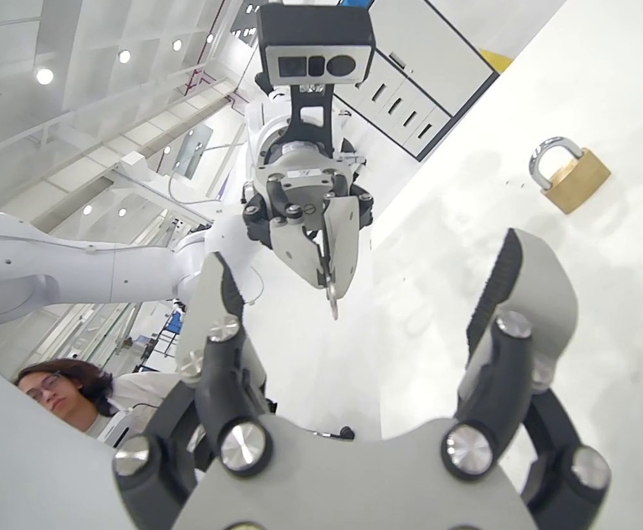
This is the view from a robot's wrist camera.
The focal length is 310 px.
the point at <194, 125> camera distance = 17.6 feet
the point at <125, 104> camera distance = 14.9 feet
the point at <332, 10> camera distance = 0.5 feet
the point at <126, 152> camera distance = 14.9 feet
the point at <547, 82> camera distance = 1.0 feet
